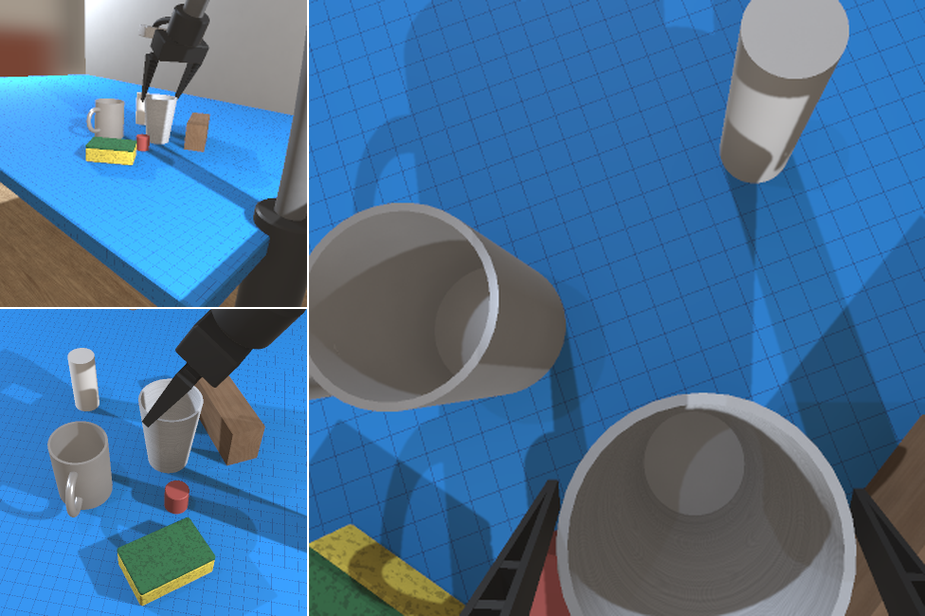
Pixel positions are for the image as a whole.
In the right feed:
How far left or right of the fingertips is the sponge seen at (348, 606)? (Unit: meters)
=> Left by 0.14 m
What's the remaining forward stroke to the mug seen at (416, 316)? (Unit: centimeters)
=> 10 cm
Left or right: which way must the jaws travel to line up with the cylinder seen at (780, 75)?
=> Right
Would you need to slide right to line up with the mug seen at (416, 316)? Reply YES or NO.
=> NO
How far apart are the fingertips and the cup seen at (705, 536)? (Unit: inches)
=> 3 in
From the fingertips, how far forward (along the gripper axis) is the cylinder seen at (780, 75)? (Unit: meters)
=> 0.07 m
